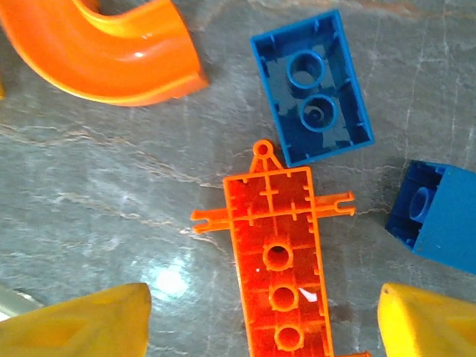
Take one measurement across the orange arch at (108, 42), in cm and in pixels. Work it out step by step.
True span ≈ 6.8 cm
Edges: (11, 42), (193, 42)
Apparent span = 193 − 11 = 182 px
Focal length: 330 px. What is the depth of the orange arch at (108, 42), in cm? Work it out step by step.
Distance from the camera = focal length × true span / apparent span = 330 × 6.8 / 182 = 12.3 cm
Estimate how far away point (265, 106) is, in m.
0.14
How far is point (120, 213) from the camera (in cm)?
14.6
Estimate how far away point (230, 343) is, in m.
0.15
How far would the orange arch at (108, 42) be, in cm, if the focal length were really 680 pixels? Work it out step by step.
Distance from the camera = focal length × true span / apparent span = 680 × 6.8 / 182 = 25.4 cm
